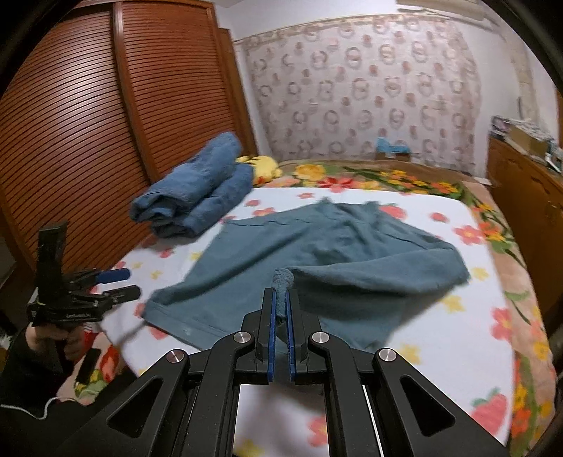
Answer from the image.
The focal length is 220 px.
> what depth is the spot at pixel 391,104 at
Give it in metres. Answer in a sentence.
The range from the camera to the spot at pixel 391,104 is 1.543 m.
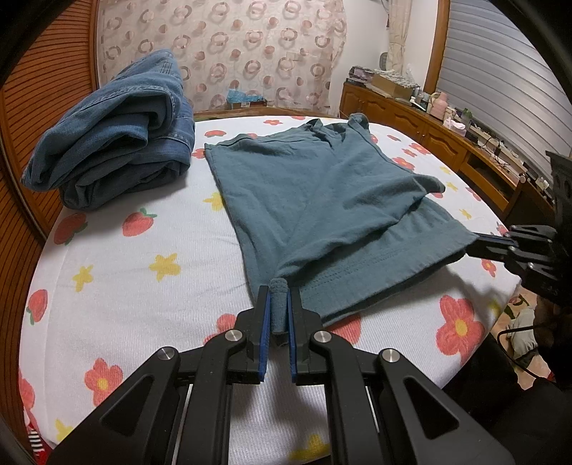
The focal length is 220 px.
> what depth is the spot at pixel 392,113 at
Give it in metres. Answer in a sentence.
The range from the camera to the spot at pixel 392,113 is 1.403 m.
